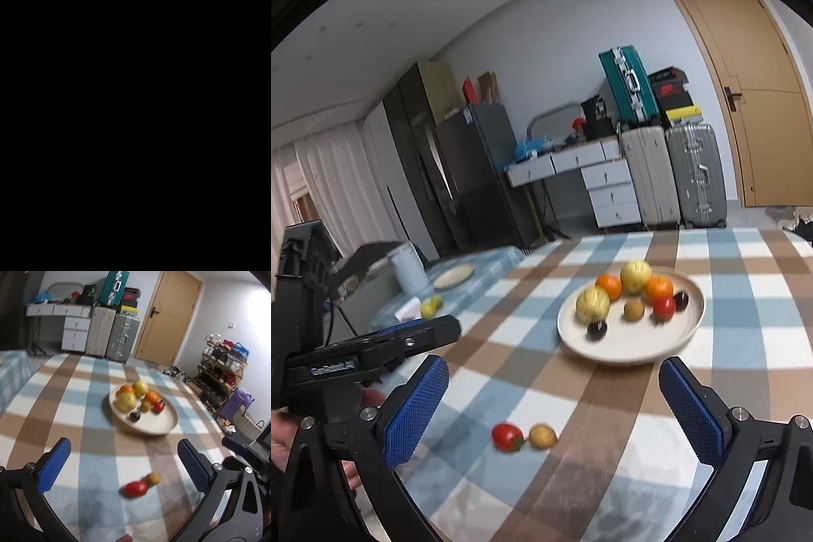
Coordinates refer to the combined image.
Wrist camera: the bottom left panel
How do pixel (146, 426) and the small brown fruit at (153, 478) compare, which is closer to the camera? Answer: the small brown fruit at (153, 478)
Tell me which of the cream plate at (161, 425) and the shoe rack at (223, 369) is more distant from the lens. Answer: the shoe rack
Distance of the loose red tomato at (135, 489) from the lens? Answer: approx. 192 mm
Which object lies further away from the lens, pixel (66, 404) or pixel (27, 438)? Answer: pixel (66, 404)
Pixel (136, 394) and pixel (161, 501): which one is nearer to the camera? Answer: pixel (161, 501)
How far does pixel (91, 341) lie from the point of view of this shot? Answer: approx. 1779 mm
